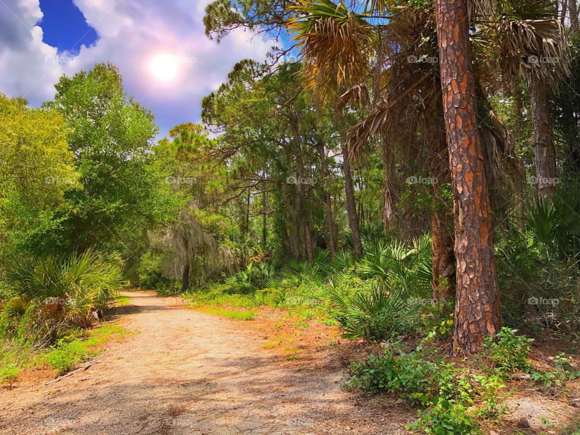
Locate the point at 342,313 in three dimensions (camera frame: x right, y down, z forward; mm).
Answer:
(1025, 1869, 6855)

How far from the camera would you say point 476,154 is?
4742 mm

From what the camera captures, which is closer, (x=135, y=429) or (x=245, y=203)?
(x=135, y=429)

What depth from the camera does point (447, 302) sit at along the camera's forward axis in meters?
5.66

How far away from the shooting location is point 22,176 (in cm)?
899

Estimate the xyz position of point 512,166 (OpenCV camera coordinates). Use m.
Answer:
(3.81, -0.88, 6.07)

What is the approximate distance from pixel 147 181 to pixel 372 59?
11936mm

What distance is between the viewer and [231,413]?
12.5 ft

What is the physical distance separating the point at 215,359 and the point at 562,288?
5.54 metres

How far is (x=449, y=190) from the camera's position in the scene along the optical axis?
565 centimetres

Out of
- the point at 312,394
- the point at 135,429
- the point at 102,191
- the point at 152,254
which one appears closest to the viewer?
the point at 135,429

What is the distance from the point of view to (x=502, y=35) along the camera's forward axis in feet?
18.2

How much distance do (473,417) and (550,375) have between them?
1.08m

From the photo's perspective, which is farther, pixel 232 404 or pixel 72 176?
pixel 72 176

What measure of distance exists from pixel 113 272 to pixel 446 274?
35.7 ft

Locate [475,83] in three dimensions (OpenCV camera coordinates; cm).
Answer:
(326, -236, 620)

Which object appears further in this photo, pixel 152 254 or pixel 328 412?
pixel 152 254

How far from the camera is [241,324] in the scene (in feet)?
34.2

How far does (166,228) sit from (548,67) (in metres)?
20.0

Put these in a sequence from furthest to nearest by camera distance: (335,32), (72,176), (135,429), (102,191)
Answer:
(102,191) → (72,176) → (335,32) → (135,429)

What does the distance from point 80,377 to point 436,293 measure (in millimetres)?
5996

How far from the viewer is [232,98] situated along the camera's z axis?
16516 mm

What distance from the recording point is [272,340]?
25.9ft
